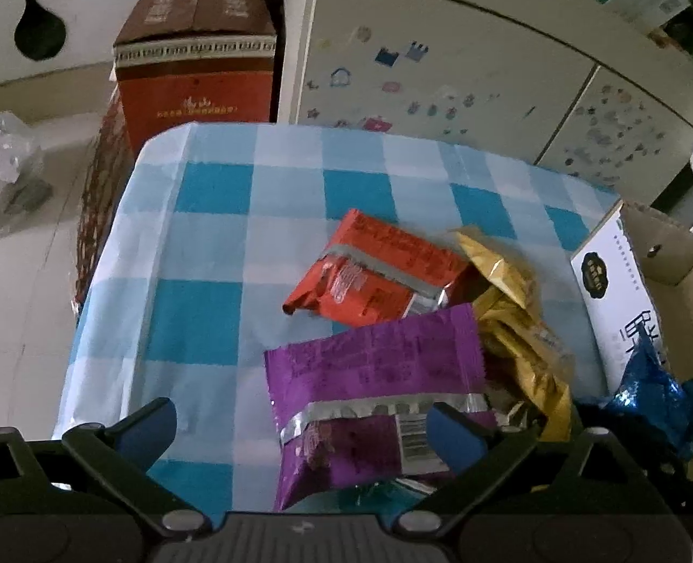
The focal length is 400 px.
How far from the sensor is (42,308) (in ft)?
1.536

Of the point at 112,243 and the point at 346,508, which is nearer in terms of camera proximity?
the point at 346,508

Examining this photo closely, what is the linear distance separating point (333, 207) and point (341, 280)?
0.288ft

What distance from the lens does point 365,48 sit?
0.285 metres

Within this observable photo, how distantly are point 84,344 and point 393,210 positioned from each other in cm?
23.7

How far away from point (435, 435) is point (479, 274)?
0.148 m

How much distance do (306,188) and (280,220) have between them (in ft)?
0.126

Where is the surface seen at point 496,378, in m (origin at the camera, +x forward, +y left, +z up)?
(0.206, -0.083, -0.052)

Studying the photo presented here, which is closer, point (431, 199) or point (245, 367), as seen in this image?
point (245, 367)

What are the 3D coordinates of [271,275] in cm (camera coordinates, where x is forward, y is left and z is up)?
(25.2, 4.7, 0.4)

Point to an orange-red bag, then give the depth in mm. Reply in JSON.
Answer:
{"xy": [379, 276], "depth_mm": 233}

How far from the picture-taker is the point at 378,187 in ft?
1.034

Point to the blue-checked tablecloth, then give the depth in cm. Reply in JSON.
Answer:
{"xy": [207, 286], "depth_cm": 23.9}

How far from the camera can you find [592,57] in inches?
11.20

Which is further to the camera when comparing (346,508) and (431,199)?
(431,199)

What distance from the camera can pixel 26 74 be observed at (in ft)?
1.918

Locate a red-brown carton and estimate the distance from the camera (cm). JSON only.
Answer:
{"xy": [196, 60], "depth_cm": 42.3}

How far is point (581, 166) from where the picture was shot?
0.407 metres

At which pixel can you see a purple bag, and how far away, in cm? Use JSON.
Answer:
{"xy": [368, 373], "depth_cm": 18.0}

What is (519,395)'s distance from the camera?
7.86 inches

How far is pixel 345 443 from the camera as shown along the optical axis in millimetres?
159
